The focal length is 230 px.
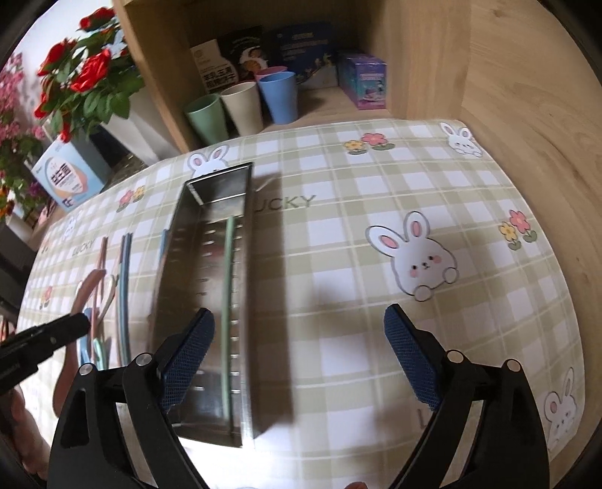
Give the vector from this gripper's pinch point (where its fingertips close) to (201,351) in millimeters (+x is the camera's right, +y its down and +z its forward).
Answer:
(-44, 10, -37)

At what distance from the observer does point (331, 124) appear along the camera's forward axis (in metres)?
0.355

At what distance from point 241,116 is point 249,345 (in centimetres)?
40.4

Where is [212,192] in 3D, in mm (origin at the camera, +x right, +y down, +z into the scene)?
(-109, -74, 280)

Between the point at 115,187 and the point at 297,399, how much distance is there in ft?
1.820

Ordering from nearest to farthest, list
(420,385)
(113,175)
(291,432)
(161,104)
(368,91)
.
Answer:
(420,385) → (291,432) → (161,104) → (368,91) → (113,175)

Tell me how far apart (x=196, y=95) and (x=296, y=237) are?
1.375 feet

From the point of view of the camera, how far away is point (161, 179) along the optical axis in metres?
0.351

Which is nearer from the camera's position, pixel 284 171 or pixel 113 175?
pixel 284 171

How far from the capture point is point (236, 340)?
189mm

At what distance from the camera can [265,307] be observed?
0.200 m

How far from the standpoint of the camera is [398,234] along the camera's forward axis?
8.66 inches

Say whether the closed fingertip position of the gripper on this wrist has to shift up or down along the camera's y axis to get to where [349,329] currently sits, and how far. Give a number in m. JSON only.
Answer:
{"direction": "down", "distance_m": 0.028}

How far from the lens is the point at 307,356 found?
172 millimetres

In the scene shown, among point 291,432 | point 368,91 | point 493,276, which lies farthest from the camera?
point 368,91

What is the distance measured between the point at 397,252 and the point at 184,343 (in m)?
0.194

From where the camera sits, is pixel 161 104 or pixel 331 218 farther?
pixel 161 104

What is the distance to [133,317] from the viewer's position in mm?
216

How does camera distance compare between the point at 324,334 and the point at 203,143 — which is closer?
the point at 324,334

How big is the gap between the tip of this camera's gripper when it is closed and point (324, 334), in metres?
0.064

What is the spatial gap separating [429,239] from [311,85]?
1.767ft

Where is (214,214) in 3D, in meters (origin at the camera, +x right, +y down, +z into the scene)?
(-0.104, -0.044, 0.278)

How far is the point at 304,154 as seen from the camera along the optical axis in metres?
0.316

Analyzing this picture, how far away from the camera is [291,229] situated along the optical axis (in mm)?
244

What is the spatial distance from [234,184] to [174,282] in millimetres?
140

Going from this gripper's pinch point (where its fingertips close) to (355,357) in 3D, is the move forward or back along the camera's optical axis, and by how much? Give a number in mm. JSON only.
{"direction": "forward", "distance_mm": 36}

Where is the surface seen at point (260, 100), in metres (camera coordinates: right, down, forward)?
(-0.071, -0.288, 0.380)
